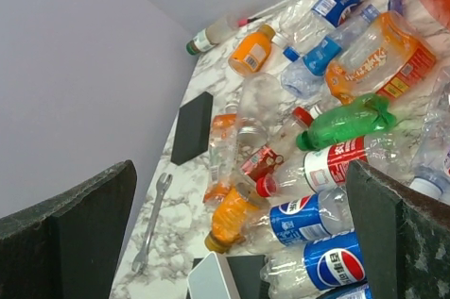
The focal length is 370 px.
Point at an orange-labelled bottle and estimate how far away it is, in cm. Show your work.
Position in the image: (247, 59)
Edges: (237, 72), (271, 28)
Apparent size = sqrt((271 - 237)^2 + (72 - 28)^2) = 56 px
Real size: about 12.1 cm
Depth = focal length * real size / apparent size = 370 * 12.1 / 56 = 79.9 cm
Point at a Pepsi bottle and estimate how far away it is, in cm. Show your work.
Position in the image: (300, 270)
Edges: (305, 245), (318, 290)
Apparent size = sqrt((318 - 305)^2 + (290 - 245)^2) = 47 px
Real size: about 5.2 cm
Depth = focal length * real size / apparent size = 370 * 5.2 / 47 = 40.9 cm
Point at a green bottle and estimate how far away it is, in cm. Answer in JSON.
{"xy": [346, 123], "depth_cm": 50.2}
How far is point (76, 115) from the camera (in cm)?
84.9
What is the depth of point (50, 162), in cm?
79.8
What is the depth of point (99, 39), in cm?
91.5
